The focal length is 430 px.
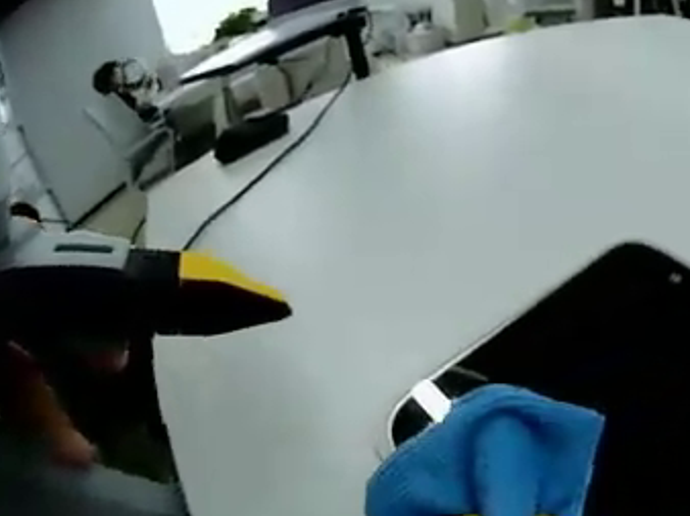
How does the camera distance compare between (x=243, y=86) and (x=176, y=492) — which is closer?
(x=176, y=492)

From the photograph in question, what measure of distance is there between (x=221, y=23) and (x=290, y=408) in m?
2.821

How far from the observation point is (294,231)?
311mm

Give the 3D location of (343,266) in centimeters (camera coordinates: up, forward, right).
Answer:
(-0.5, 25.6, -0.1)

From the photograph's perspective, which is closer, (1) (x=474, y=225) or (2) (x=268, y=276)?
(1) (x=474, y=225)

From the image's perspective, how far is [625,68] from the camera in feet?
1.395

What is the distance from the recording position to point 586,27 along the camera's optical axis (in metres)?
0.681

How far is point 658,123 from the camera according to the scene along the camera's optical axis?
11.34 inches

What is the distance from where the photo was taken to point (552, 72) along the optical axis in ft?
1.487

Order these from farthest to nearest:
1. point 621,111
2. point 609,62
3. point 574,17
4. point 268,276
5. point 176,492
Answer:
point 574,17, point 609,62, point 621,111, point 268,276, point 176,492

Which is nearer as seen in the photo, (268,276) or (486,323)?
(486,323)

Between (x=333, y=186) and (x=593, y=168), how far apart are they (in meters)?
0.197

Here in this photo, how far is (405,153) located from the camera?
35.3cm

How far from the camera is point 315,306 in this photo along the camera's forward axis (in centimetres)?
23.6

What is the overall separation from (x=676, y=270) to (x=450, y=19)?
475.5 centimetres

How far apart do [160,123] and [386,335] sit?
7.551 feet

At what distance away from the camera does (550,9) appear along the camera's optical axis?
267.6 centimetres

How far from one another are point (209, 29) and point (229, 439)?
4.295 m

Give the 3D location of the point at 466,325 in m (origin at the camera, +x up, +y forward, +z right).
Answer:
(-0.030, 0.187, 0.055)

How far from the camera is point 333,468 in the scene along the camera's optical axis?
15.6 cm

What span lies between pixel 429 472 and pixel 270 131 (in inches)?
18.45

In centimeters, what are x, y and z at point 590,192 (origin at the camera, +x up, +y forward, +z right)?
(4.5, 23.4, 14.8)

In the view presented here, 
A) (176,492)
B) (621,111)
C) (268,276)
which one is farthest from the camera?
(621,111)
